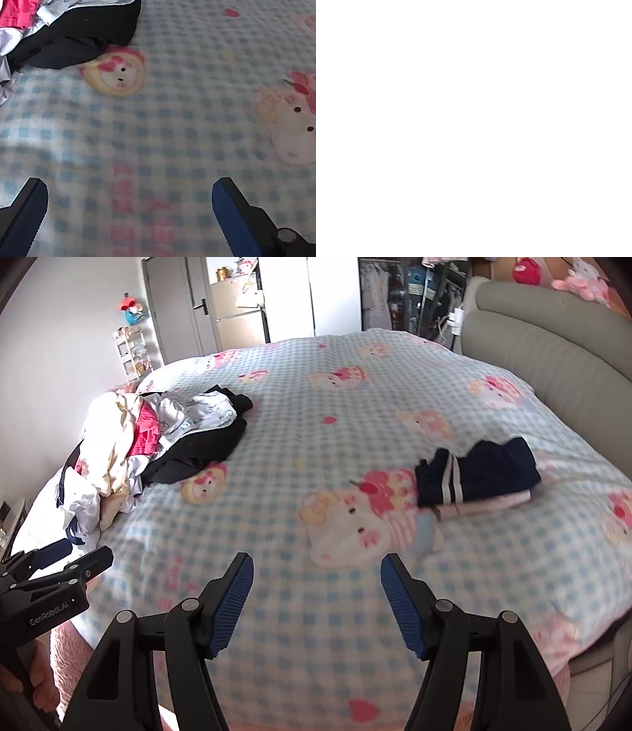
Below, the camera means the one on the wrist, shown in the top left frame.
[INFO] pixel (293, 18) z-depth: 58cm
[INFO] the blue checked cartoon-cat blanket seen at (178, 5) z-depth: 56cm
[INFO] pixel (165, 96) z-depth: 38cm
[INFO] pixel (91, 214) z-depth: 27cm
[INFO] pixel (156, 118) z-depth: 36cm
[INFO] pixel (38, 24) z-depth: 40cm
